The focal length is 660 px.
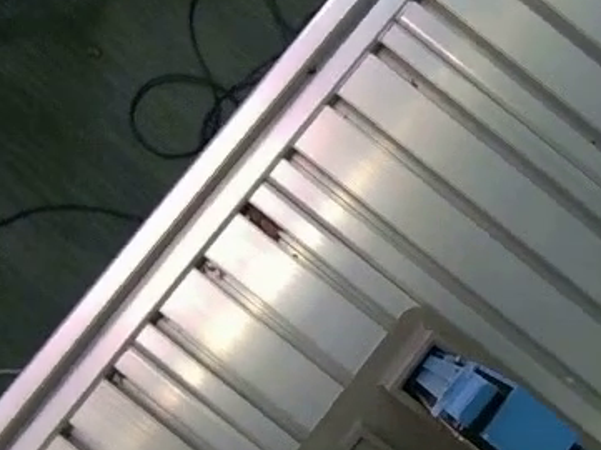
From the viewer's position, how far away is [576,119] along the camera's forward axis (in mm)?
381

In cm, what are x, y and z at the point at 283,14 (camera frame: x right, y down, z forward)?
(-2.8, -39.2, 128.9)

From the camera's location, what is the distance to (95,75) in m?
1.289

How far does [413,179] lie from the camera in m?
0.381

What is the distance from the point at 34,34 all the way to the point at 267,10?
16.98 inches

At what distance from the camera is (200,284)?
380 mm

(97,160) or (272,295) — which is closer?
(272,295)

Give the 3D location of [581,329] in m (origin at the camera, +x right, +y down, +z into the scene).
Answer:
(0.161, 0.059, 0.362)

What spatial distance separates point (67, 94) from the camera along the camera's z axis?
50.70 inches

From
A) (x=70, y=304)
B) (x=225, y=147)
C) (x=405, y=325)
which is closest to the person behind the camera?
(x=405, y=325)

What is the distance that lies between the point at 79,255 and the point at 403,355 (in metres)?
1.004

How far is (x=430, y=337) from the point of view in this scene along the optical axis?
325 mm

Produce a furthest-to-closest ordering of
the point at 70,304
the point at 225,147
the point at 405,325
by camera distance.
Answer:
the point at 70,304 > the point at 225,147 > the point at 405,325

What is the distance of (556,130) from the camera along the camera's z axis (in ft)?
1.246

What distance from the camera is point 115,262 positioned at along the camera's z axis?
38.4cm

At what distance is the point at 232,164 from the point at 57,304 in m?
0.946

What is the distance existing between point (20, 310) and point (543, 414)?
119.2 centimetres

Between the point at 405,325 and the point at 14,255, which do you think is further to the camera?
the point at 14,255

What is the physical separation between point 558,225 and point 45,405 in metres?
0.312

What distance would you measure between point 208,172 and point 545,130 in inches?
7.71

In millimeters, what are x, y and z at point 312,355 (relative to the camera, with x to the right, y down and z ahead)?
(7, 74, 372)

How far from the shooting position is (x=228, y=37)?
1288 mm

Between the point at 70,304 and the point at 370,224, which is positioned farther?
the point at 70,304
